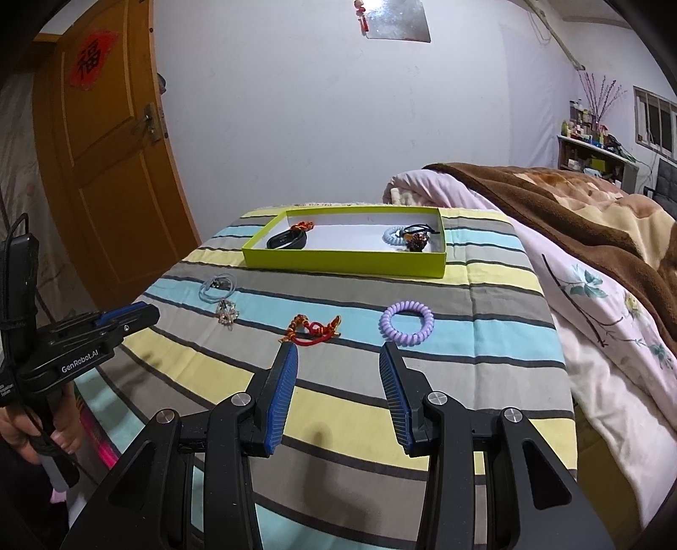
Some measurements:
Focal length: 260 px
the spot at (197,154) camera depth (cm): 111.4
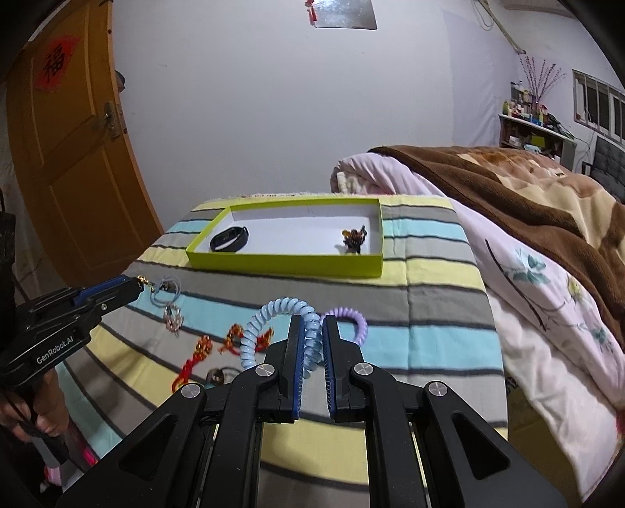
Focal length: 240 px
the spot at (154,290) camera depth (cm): 31.2
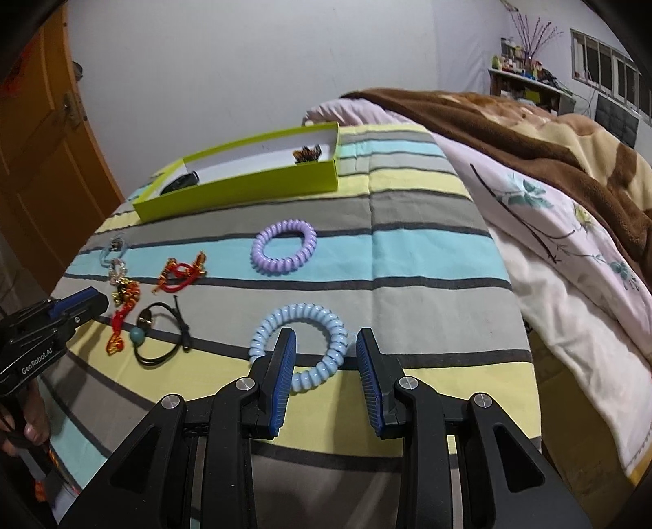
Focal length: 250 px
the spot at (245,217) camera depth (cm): 23.2
